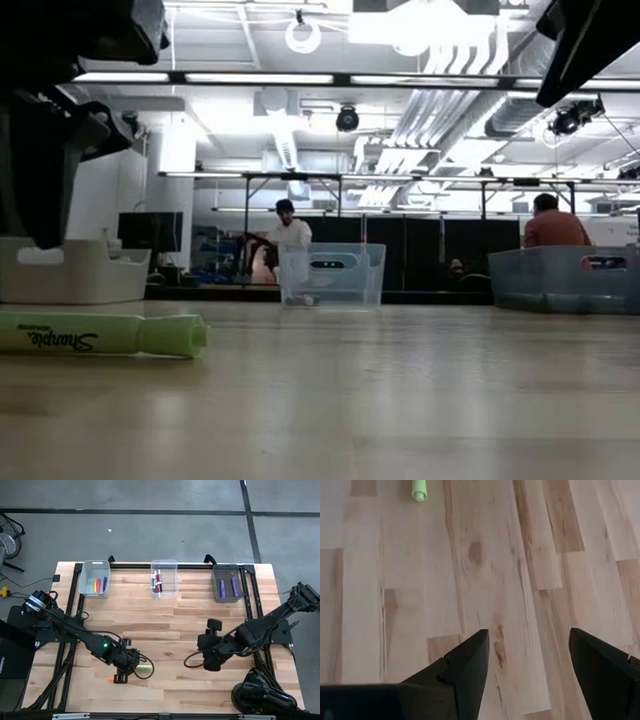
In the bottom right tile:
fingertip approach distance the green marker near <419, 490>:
21 cm
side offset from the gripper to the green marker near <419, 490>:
13 cm left
